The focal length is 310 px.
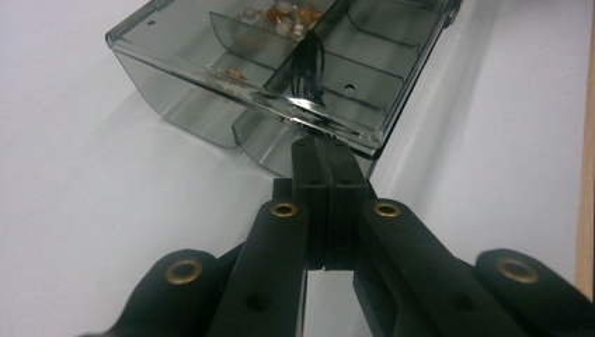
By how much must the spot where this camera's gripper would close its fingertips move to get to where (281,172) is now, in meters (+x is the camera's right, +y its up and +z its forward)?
(-0.018, 0.000, 0.033)

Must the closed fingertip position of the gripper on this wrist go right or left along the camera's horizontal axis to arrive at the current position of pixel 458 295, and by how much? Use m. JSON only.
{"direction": "right", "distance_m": 0.017}

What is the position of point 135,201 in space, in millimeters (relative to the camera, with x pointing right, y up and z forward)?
(-76, -15, 142)

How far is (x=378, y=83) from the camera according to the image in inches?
6.93

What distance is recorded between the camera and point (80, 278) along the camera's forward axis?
124 mm

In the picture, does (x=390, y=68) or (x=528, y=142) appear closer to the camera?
(x=528, y=142)

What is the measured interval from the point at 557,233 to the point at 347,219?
112mm

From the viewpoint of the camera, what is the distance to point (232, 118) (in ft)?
0.409

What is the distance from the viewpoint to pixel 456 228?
0.133 m

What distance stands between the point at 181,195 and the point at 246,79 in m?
0.078

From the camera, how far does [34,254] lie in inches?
5.09

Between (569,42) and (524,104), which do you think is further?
(569,42)

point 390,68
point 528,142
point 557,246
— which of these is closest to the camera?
point 557,246

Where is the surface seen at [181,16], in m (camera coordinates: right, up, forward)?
(-0.060, 0.079, 0.156)

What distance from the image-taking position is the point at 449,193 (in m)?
0.141

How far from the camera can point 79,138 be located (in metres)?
0.162

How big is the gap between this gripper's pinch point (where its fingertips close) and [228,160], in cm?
6.1

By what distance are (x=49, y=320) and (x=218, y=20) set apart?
0.161m

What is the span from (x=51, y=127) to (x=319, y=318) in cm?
17.2

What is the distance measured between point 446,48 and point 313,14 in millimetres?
88

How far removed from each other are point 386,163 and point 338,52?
8.3 cm

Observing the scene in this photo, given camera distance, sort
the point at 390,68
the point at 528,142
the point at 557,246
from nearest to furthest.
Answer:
1. the point at 557,246
2. the point at 528,142
3. the point at 390,68

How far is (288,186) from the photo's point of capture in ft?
0.291

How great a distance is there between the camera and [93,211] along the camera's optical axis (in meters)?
0.140

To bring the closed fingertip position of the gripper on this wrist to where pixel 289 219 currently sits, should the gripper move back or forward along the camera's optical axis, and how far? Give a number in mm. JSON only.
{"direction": "back", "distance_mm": 40}

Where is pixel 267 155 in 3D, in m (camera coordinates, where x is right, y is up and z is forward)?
(-0.014, 0.006, 0.139)
